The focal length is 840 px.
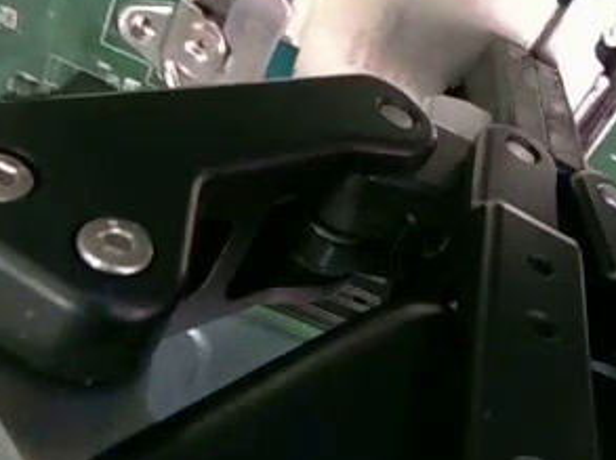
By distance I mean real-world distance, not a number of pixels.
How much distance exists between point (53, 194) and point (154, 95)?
0.02 meters

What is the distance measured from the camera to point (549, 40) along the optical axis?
14.5cm

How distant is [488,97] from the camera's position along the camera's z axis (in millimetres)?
138

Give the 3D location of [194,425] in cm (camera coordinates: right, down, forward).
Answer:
(-0.9, 1.5, 7.1)

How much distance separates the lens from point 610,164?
16.7 centimetres

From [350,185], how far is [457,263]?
1.9 cm

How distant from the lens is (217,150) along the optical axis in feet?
0.31

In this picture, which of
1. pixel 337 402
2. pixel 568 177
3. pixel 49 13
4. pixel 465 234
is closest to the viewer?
pixel 337 402

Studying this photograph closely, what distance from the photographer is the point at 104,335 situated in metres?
0.07

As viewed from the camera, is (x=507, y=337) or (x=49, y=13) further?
(x=49, y=13)

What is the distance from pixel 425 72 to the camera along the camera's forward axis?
155 millimetres

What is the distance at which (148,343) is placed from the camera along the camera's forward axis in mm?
79

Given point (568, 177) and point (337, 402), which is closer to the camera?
point (337, 402)

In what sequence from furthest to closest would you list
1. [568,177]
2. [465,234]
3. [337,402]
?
[568,177]
[465,234]
[337,402]

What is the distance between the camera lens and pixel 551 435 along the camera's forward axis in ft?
0.23

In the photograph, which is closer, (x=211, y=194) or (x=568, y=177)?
(x=211, y=194)

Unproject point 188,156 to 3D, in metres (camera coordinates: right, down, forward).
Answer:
(-0.012, -0.008, 0.091)

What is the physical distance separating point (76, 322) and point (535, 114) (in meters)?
0.09

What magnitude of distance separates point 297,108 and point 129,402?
4.3 cm

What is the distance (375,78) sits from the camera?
119mm

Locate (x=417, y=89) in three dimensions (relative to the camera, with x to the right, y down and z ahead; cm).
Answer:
(2.1, -2.7, 15.7)

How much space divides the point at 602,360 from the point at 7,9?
0.447 feet
